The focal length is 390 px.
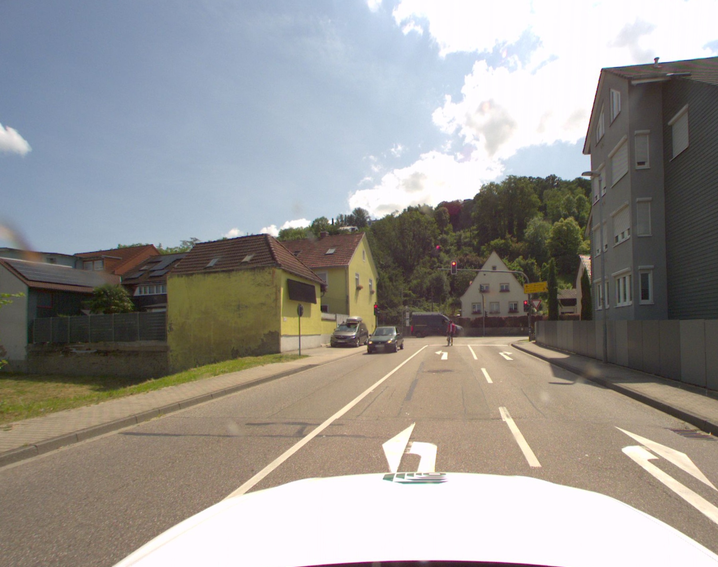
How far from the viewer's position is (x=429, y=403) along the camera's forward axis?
7.16 metres

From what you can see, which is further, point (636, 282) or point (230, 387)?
point (636, 282)

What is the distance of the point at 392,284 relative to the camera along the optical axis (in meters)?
67.0

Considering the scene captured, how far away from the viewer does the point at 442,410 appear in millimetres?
6594

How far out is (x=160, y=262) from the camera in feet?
142

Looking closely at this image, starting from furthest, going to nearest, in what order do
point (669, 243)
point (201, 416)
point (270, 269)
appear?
point (270, 269), point (669, 243), point (201, 416)

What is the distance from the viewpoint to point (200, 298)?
2388cm

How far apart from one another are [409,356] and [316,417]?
11263 mm

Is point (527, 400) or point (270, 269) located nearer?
point (527, 400)

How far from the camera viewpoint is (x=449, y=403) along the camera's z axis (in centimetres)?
713

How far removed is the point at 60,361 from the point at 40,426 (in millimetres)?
29192

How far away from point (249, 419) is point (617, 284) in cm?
1615

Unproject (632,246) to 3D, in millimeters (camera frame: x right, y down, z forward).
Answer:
(10773, -1479, 14211)

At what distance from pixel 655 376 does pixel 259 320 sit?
18.1 metres

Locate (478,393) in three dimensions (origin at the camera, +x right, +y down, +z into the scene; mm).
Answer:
(2648, 2398, 8075)

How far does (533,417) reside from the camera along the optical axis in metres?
5.91

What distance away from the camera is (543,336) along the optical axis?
71.0 feet

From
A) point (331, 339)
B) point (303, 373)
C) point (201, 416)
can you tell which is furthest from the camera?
point (331, 339)

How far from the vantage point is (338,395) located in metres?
8.45

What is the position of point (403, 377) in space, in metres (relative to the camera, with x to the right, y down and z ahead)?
(1.32, 2.68, 10.85)

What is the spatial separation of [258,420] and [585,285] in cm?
2578

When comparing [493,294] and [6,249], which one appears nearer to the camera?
[6,249]

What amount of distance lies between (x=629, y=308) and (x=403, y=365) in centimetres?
944
